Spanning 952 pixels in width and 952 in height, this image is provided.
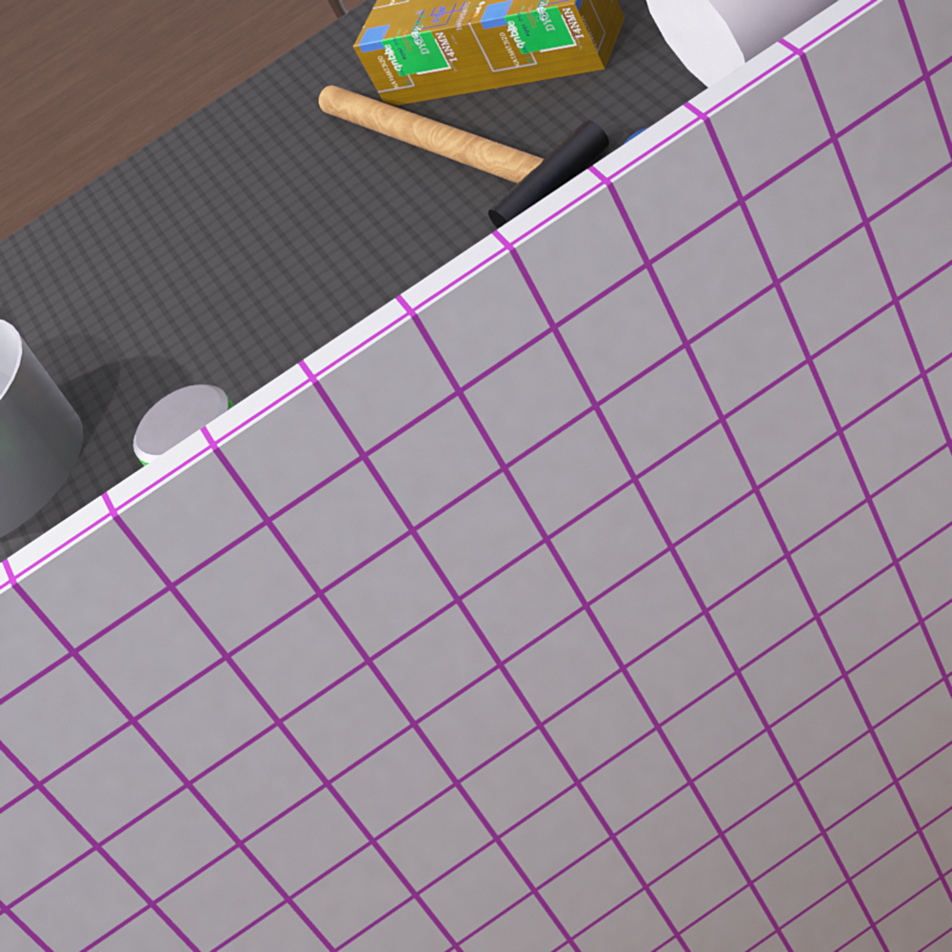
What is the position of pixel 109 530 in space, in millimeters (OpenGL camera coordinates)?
(-164, -24, -911)

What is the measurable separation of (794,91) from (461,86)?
83.3 centimetres

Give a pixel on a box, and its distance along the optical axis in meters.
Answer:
[482,44], 1.702 meters

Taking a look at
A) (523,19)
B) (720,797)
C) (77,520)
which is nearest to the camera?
(77,520)

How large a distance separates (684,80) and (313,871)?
0.803 m

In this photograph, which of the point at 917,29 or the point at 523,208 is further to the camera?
the point at 523,208

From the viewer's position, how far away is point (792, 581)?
3.625 feet

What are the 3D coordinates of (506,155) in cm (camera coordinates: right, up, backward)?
(2.4, 25.3, -161.1)

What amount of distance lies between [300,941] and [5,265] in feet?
3.169

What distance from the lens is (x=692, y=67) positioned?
4.521ft

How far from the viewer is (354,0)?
382.0cm

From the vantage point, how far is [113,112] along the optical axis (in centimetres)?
391.5

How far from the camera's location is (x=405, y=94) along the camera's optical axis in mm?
1770

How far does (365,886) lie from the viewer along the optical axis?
3.581 ft

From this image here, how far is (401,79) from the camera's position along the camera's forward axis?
69.21 inches

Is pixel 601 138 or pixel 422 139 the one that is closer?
pixel 601 138

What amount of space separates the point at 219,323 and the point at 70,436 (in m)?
0.154

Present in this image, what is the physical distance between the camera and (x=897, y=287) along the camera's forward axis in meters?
1.028
